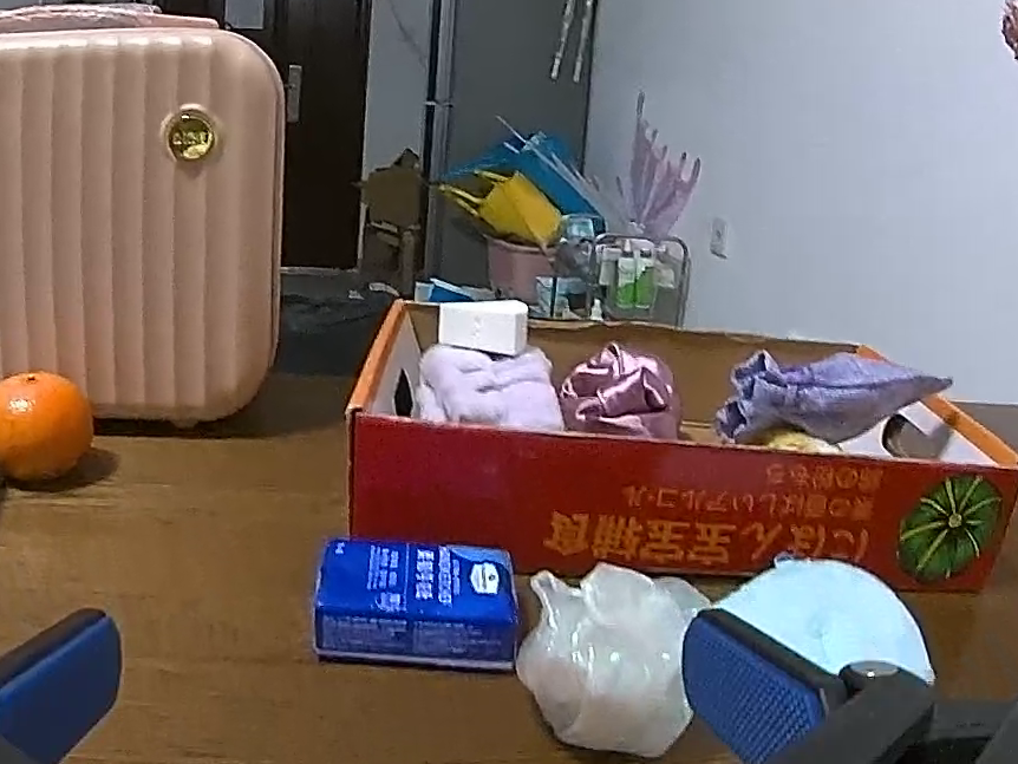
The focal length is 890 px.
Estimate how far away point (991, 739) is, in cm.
7.6
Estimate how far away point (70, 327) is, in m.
0.475
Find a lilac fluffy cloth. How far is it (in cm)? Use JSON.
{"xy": [464, 386], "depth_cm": 38.3}
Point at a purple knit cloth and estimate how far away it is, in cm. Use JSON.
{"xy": [837, 397], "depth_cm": 38.6}
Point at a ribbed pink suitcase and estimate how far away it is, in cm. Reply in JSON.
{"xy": [57, 189], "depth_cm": 44.9}
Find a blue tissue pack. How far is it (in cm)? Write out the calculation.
Location: (411, 605)
Opposite edges: (315, 597), (518, 611)
Size in pixels = sqrt((518 - 315)^2 + (611 - 597)^2) = 203 px
True size ≈ 7.2 cm
Depth = focal length * true size / size in pixels = 890 * 7.2 / 203 = 31.6 cm
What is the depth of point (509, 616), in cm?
30.5
